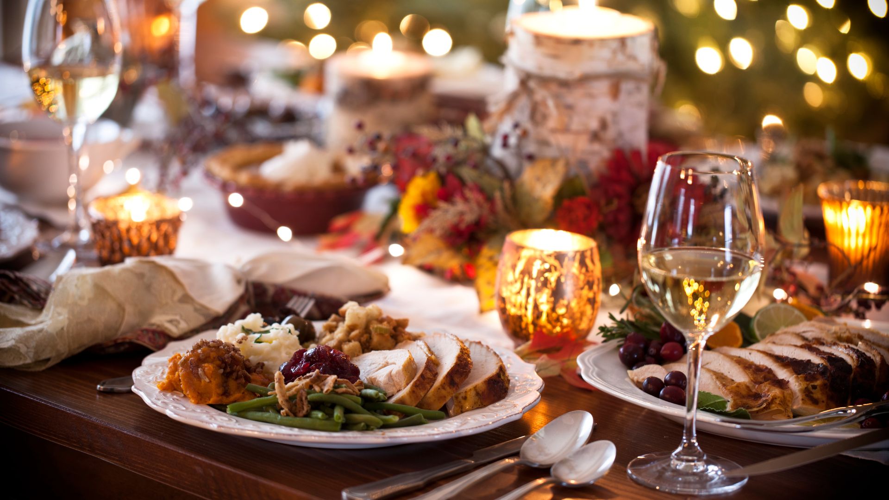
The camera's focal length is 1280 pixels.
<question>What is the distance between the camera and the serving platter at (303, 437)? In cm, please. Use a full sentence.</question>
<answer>The estimated depth of the serving platter at (303, 437) from the camera is 86.8 cm.</answer>
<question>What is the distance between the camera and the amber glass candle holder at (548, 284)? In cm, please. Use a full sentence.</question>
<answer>The estimated depth of the amber glass candle holder at (548, 284) from the camera is 105.4 cm.</answer>
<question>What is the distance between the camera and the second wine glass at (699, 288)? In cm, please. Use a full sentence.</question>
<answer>The estimated depth of the second wine glass at (699, 288) from the camera is 85.1 cm.</answer>
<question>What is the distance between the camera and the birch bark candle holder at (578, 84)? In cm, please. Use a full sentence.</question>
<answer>The estimated depth of the birch bark candle holder at (578, 84) from the camera is 122.5 cm.</answer>
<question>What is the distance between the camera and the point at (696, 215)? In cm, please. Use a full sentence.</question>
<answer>The estimated depth of the point at (696, 215) from the camera is 85.5 cm.</answer>
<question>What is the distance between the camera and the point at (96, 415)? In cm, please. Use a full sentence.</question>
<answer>The estimated depth of the point at (96, 415) from the camera is 94.2 cm.</answer>
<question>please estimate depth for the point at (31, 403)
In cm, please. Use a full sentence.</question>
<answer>The distance from the camera to the point at (31, 403) is 96.8 cm.</answer>
